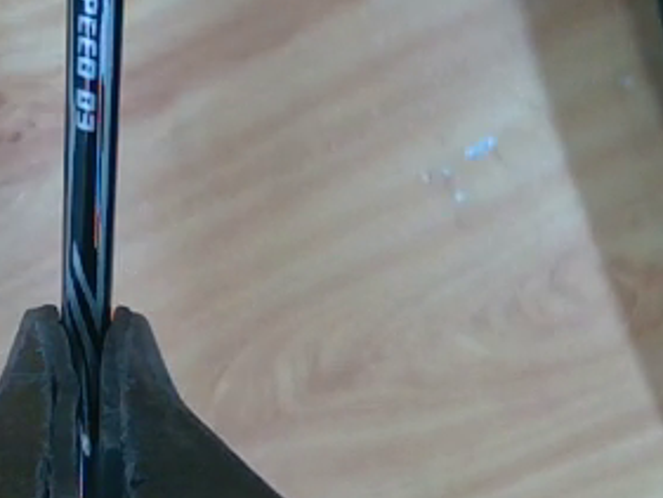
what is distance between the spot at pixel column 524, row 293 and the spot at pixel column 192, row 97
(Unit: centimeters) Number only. 10.0
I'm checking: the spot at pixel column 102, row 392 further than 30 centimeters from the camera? No
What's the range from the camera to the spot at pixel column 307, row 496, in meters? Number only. 0.289
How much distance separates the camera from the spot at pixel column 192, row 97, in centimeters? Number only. 26.3
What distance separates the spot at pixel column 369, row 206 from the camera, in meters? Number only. 0.273
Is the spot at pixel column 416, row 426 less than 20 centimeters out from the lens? No
